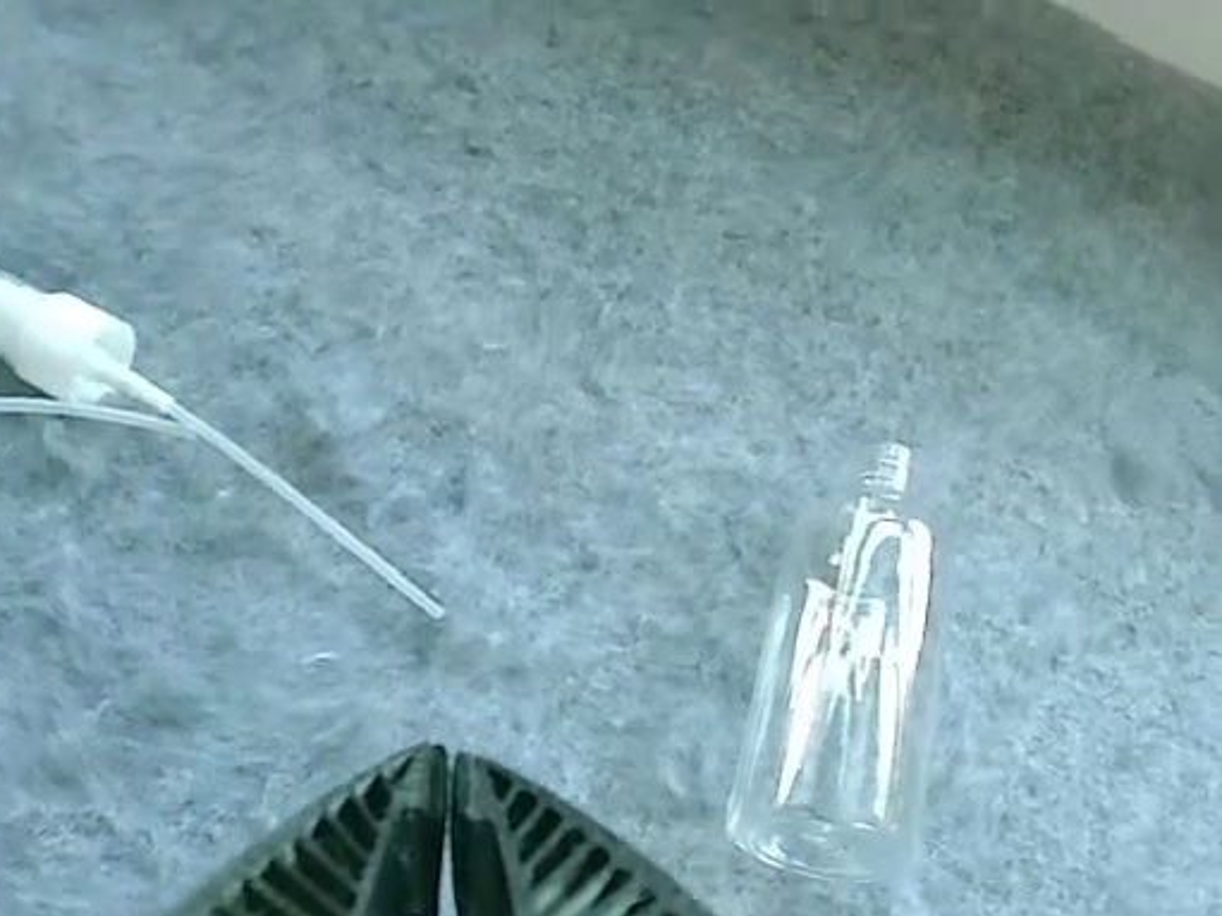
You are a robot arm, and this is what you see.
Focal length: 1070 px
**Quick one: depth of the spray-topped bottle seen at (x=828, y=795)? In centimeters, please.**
26.5 centimeters, roughly.

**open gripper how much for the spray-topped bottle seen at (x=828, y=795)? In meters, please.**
Something like 0.047 meters.

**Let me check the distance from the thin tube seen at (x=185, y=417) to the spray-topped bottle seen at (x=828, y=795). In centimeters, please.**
roughly 18.2 centimeters

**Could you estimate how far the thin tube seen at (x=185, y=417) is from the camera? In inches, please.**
About 10.3 inches.

